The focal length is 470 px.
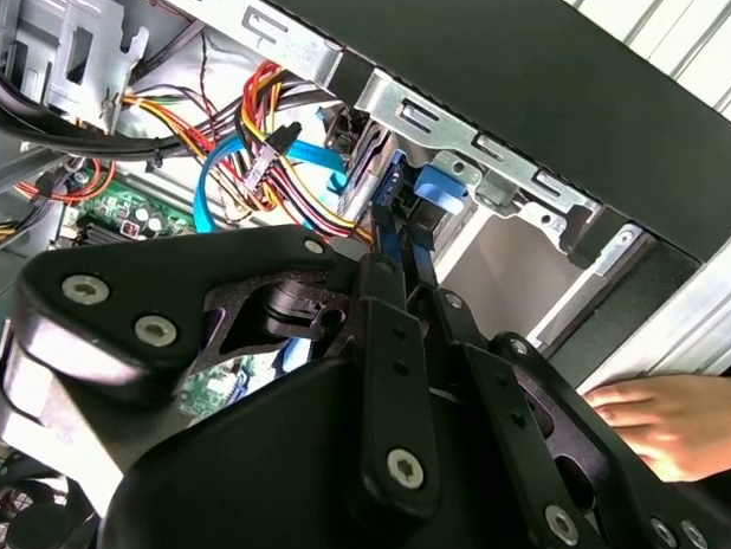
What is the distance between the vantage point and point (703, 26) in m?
0.275

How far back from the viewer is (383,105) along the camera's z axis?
133 millimetres

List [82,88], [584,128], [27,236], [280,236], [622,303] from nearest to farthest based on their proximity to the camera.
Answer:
[280,236] → [584,128] → [622,303] → [82,88] → [27,236]

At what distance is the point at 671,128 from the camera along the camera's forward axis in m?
0.131

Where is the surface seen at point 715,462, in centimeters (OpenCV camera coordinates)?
(28.1, 15.1, 37.4)

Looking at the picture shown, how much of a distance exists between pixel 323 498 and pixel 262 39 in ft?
0.374

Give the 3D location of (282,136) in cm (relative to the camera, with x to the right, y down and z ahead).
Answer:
(-2.7, -4.4, 14.9)

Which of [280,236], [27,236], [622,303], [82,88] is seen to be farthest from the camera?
[27,236]

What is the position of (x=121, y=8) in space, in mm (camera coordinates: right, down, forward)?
(-115, -125, 216)

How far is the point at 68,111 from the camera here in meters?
0.240

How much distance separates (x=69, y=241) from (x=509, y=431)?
0.312 metres

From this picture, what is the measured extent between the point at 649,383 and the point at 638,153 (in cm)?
32.9

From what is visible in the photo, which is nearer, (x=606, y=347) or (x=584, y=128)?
(x=584, y=128)

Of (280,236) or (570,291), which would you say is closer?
(280,236)

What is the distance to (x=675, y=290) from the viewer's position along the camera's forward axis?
155mm

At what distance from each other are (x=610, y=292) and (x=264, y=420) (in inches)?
5.23

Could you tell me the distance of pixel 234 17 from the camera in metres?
0.121

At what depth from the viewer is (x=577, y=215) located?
0.509ft

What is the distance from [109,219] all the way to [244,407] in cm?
29.7

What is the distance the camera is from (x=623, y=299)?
0.158m

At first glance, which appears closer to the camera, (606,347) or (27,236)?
(606,347)

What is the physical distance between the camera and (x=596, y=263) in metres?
0.158
